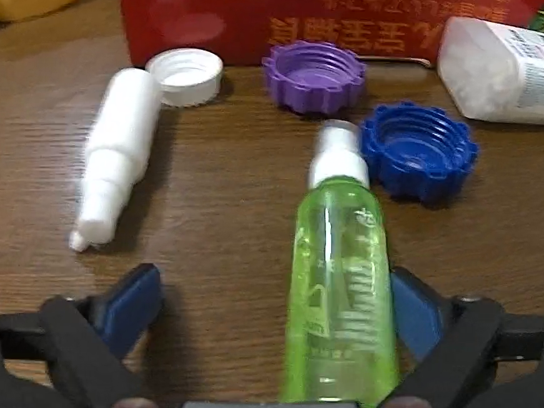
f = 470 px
1. Would an on-camera flash light the purple-rimmed lid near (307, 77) more strongly than the green spray bottle near (338, 328)?
no
2. Is `depth(the green spray bottle near (338, 328)) - depth(the purple-rimmed lid)` positive or negative?
negative
3. A curtain is raised over the photo from its bottom edge. Which of the green spray bottle near (338, 328) or the purple-rimmed lid gets covered first?
the green spray bottle
